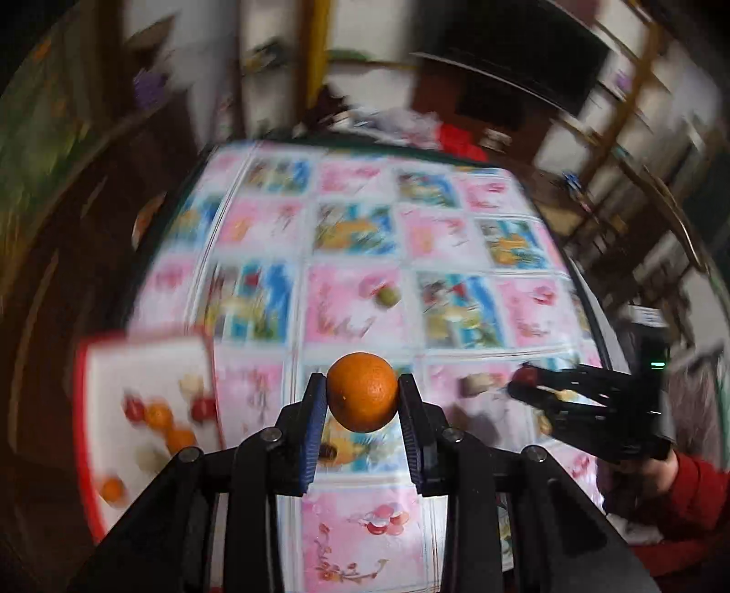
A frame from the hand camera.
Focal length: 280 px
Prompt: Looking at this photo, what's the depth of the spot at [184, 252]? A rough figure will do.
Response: Looks like 36 cm.

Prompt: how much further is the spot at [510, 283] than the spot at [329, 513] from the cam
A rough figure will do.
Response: The spot at [510, 283] is 19 cm farther back.

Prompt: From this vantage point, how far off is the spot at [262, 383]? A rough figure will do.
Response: 30 cm or so.

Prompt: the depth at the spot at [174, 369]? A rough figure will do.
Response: I'd estimate 28 cm.

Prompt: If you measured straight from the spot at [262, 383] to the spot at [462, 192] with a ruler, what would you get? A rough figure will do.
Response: It's about 53 cm.

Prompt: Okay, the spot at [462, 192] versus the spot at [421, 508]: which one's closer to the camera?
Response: The closer one is the spot at [421, 508].

